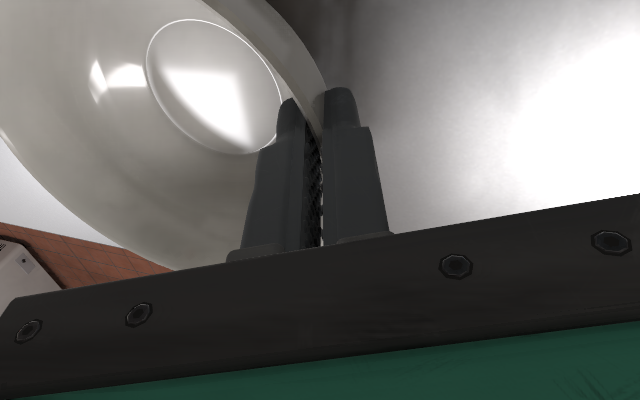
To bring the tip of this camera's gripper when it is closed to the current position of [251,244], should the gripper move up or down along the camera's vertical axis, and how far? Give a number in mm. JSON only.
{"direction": "down", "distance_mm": 40}

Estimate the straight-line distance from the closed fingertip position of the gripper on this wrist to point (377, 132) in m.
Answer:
0.065

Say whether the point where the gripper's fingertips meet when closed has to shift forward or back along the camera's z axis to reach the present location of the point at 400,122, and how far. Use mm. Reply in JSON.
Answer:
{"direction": "forward", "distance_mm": 50}

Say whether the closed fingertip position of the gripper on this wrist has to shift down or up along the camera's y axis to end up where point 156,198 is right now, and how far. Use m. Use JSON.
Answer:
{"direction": "down", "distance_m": 0.029}

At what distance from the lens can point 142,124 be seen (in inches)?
8.26

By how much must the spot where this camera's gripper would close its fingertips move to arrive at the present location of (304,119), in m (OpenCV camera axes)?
(-0.005, 0.005, -0.019)

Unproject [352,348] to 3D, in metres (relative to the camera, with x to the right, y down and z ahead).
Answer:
(0.004, 0.019, 0.054)

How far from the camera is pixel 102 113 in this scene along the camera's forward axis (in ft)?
0.662

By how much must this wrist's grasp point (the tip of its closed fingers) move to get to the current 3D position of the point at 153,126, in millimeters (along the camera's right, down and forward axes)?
(-86, -7, 61)

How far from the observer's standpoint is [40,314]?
0.238ft

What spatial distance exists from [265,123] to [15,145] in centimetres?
10.7

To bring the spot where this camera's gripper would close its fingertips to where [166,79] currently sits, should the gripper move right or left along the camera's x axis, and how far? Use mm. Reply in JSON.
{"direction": "left", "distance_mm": 72}

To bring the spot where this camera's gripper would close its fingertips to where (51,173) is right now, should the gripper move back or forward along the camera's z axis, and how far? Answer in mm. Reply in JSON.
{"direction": "forward", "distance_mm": 41}

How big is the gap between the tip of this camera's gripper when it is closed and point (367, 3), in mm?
55

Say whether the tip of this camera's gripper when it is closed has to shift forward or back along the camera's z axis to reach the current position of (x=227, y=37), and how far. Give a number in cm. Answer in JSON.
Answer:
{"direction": "forward", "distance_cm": 1.9}

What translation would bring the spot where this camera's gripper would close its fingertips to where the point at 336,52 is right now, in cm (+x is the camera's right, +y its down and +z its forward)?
(0.7, -3.6, 3.5)

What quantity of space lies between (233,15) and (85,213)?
143mm

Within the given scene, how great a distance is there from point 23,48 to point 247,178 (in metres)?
0.106

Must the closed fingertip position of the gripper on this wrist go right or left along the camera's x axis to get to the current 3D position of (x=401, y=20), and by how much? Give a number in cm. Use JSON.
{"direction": "right", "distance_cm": 3.3}

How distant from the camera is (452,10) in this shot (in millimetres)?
159
